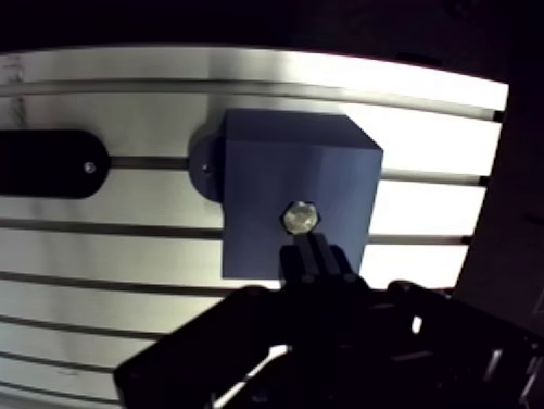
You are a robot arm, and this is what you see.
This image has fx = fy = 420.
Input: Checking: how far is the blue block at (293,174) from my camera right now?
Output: ~7.6 inches
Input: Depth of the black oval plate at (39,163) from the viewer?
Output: ~9.4 inches
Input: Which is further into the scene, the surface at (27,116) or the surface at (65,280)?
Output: The surface at (65,280)
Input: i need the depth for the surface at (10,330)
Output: ~12.2 inches
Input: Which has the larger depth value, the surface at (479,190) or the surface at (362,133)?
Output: The surface at (479,190)
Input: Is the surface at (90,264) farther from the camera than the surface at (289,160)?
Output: Yep
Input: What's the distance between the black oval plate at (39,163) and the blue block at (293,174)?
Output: ~6.5 inches
